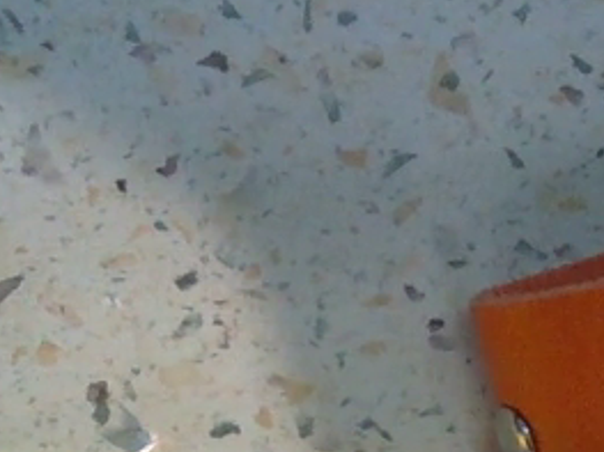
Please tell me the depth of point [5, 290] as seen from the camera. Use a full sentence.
The distance from the camera to point [5, 290] is 9.1 cm.

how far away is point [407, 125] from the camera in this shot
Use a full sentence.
Relative to the camera, point [407, 125] sits at a depth of 9.2 cm.

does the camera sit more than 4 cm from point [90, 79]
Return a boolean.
True

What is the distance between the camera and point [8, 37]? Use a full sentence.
Seen from the camera, point [8, 37] lies at a depth of 9.0 cm.

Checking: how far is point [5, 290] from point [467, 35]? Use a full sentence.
Taking depth into account, point [5, 290] and point [467, 35] are 5.2 cm apart.

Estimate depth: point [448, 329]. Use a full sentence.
The estimated depth of point [448, 329] from the camera is 9.3 cm.

